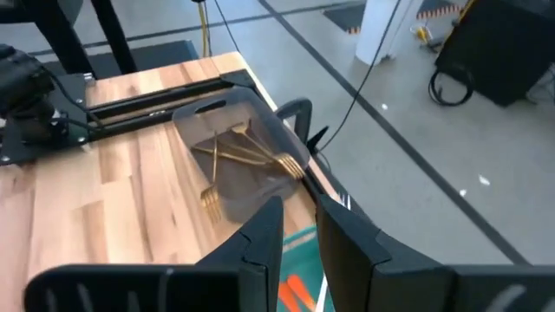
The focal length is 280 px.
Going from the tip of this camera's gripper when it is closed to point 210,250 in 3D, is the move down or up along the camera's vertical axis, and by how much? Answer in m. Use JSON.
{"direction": "down", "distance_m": 0.108}

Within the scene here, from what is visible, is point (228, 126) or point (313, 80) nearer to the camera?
point (228, 126)

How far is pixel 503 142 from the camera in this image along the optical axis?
1731 millimetres

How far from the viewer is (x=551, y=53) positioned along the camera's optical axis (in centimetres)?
162.3

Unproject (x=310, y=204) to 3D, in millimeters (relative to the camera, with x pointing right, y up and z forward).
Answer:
(53, -73, 432)

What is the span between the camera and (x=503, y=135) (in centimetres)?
177.0

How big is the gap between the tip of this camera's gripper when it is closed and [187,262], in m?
0.315

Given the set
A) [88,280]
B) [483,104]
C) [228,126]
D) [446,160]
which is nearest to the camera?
[88,280]

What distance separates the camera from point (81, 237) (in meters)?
0.386

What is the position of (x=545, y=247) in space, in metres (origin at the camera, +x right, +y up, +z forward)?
(1.269, -0.422, 1.311)

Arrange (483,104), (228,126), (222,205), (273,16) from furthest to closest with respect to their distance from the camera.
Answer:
(273,16)
(483,104)
(228,126)
(222,205)

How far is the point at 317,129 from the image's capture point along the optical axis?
1734 millimetres

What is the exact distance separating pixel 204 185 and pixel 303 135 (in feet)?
0.790

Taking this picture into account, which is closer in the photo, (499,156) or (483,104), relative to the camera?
(499,156)

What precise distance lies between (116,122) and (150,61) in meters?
1.801

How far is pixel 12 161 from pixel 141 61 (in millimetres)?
1864

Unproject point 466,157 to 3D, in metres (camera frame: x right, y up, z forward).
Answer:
(1.123, 0.001, 1.643)

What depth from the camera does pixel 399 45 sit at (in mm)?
2250

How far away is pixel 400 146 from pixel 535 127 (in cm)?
97.2

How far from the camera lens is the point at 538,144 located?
5.681 ft

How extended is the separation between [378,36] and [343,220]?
2273mm

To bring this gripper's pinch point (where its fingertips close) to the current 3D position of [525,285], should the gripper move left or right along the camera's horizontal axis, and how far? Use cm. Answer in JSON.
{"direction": "right", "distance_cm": 1.9}

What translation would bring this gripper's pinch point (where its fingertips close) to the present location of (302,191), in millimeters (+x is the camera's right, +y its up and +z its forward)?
(32, -36, 336)

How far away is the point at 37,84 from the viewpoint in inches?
15.73

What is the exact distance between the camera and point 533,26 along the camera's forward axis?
1.609 meters

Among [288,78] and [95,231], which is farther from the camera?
[288,78]

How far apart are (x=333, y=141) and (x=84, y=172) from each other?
1.392 metres
